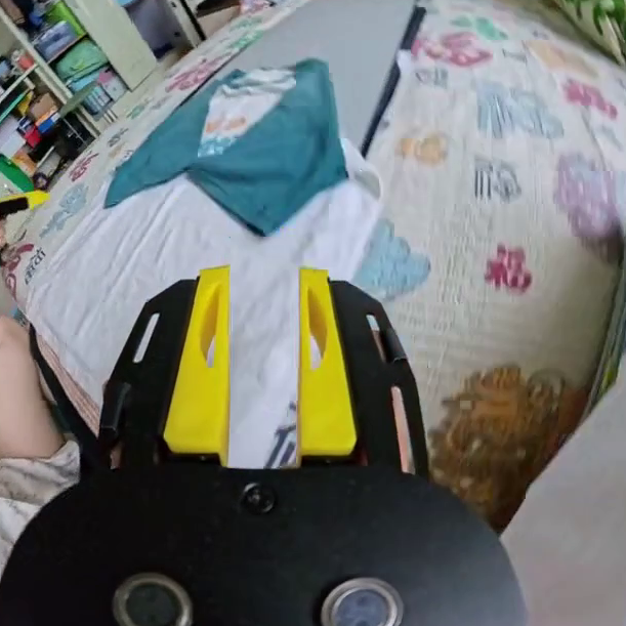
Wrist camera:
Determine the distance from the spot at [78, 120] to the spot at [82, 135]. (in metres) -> 0.276
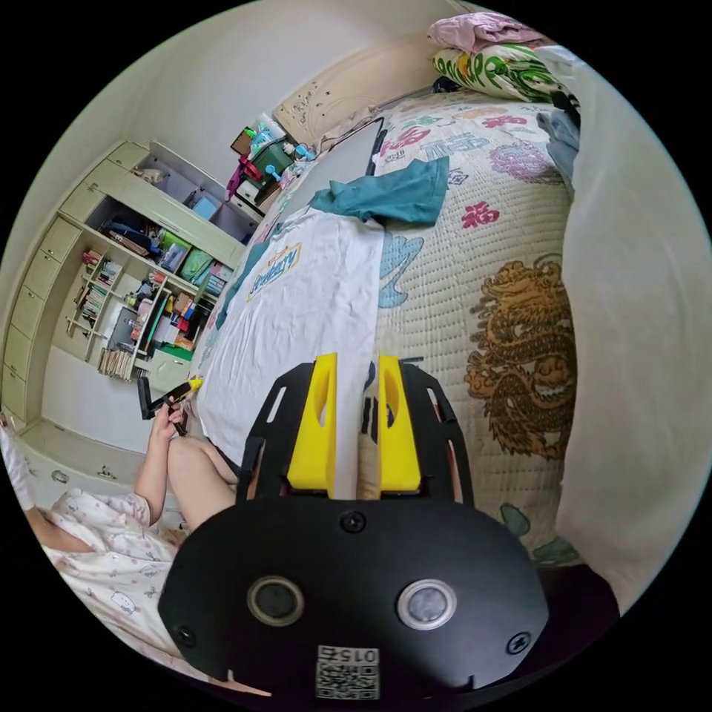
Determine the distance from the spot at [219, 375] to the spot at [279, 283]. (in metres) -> 0.471
